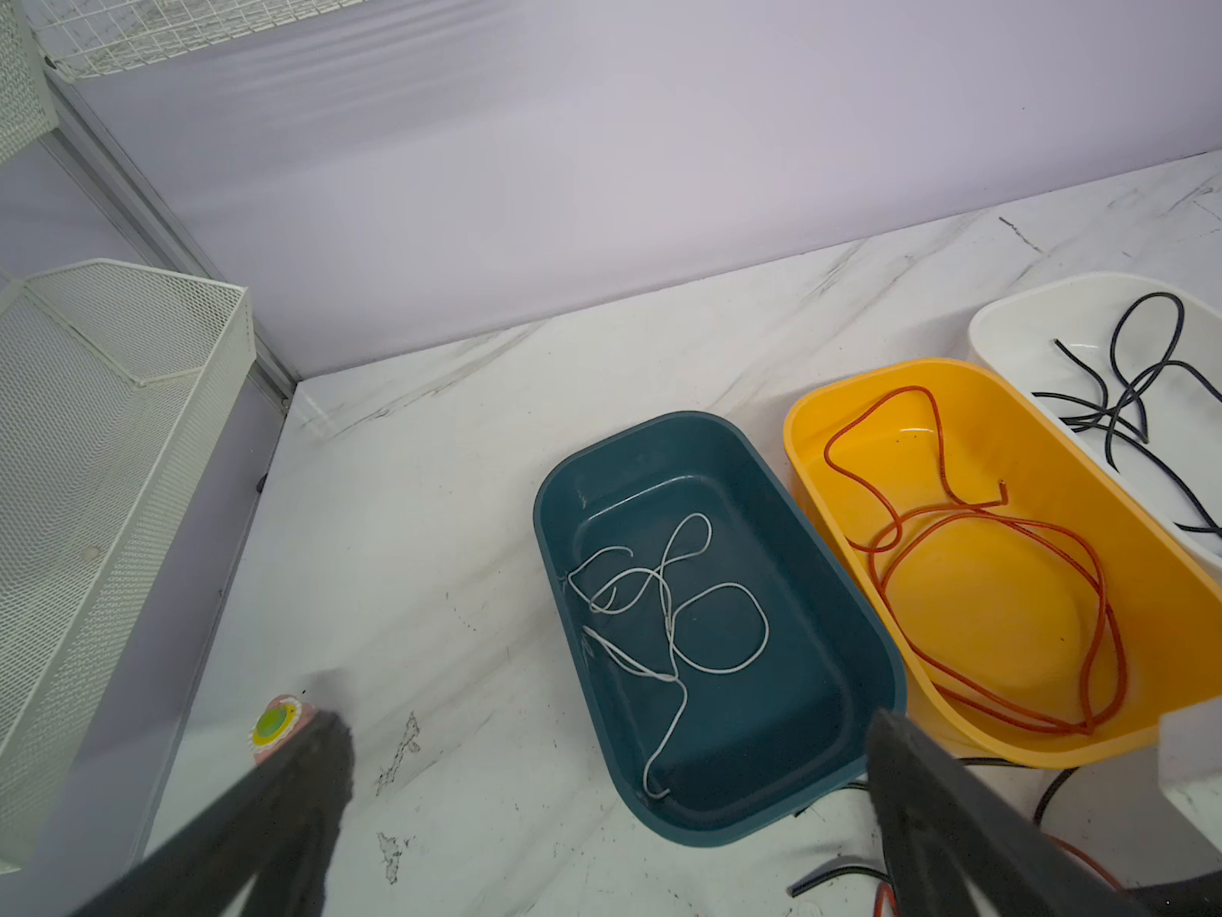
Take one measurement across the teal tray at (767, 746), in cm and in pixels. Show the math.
True span: about 24.4 cm
Edge pixels: (621, 432), (799, 809)
Apparent span = sqrt((799 - 621)^2 + (809 - 432)^2) = 417 px
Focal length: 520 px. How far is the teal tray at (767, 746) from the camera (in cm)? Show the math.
Depth = focal length * true span / apparent span = 520 * 24.4 / 417 = 30.4 cm
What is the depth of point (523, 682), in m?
0.361
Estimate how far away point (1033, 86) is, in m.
0.530
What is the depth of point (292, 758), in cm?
7.9
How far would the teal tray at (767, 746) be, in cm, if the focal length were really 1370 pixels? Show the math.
Depth = focal length * true span / apparent span = 1370 * 24.4 / 417 = 80.2 cm
